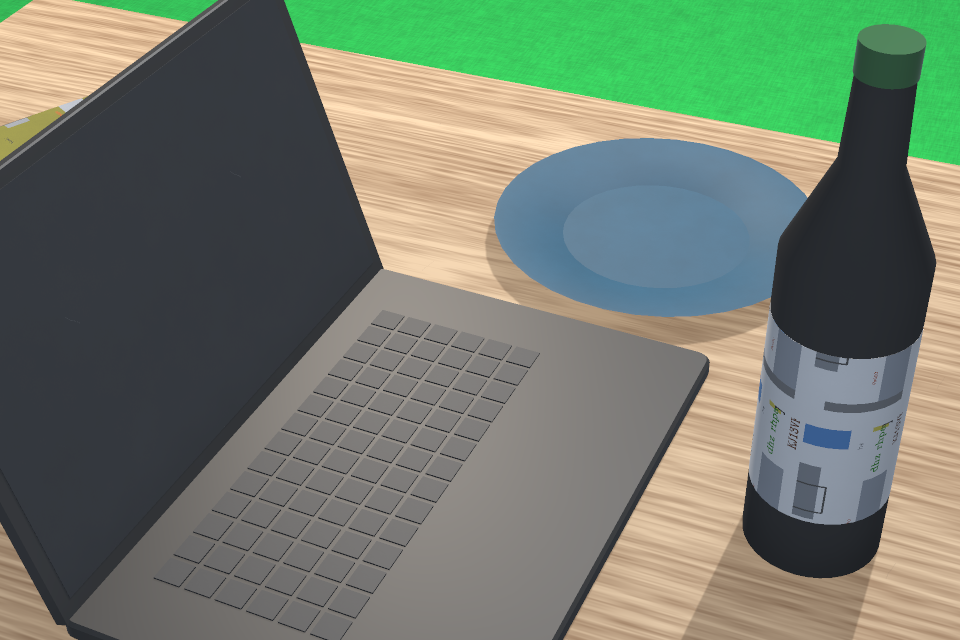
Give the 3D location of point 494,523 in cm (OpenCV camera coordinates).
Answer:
(0.8, 11.2, 87.0)

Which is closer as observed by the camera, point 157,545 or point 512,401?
point 157,545

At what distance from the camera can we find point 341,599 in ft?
2.703

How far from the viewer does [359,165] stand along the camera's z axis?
1.200 metres

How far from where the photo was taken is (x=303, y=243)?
99.3 centimetres

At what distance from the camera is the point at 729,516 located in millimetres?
891

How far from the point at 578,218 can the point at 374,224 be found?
14.6cm

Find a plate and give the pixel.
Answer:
(649,226)

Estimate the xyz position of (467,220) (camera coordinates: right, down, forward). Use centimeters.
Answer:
(-0.9, -7.2, 113.8)

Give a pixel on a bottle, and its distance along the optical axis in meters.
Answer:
(844, 332), 0.755 meters

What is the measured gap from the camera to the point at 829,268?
74.4 centimetres

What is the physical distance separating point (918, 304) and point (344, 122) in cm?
60.8

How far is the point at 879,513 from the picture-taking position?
0.840 m

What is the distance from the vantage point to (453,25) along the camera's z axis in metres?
3.154

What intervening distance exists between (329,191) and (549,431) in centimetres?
22.0

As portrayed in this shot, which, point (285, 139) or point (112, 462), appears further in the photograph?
point (285, 139)

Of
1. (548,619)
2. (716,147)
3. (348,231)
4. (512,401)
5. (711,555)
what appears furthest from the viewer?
(716,147)

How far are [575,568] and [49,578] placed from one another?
0.273 meters

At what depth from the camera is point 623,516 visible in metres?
0.876
